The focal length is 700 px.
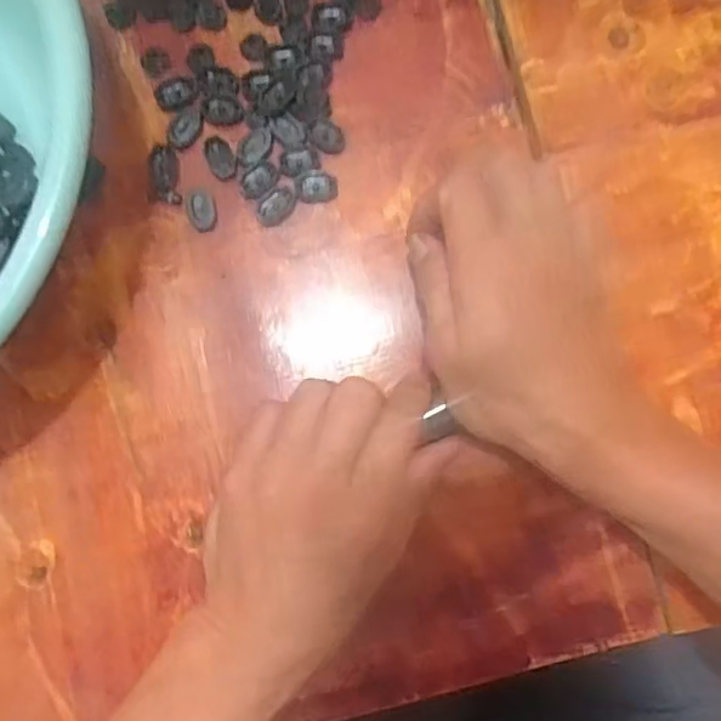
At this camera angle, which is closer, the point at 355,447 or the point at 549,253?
the point at 355,447

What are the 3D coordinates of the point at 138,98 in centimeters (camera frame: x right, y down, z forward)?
(-11.4, -13.5, 35.9)

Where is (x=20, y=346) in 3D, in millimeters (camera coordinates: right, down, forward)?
(-169, -7, 346)

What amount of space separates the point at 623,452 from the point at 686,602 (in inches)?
4.37

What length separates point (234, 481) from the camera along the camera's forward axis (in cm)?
29.0

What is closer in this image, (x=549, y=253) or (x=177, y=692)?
(x=177, y=692)

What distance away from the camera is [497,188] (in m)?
0.312

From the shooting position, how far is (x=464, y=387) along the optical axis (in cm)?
30.2

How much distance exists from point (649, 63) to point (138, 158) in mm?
271

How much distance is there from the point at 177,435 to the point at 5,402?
0.283ft

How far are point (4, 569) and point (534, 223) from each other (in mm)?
300

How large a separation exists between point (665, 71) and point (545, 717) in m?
0.389

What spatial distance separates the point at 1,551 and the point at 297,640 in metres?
0.159

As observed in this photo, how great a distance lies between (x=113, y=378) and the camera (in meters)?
0.347

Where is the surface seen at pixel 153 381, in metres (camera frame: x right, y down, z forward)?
(-0.103, 0.011, 0.347)

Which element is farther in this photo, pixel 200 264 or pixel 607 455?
pixel 200 264

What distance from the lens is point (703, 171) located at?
0.363m

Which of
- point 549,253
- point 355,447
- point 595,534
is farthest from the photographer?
point 595,534

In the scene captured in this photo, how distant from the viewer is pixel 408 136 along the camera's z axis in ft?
1.188

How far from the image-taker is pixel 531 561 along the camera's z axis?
13.31 inches

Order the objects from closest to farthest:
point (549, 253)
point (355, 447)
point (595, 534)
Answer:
1. point (355, 447)
2. point (549, 253)
3. point (595, 534)

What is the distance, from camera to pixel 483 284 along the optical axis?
0.295 metres

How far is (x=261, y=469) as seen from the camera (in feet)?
0.943
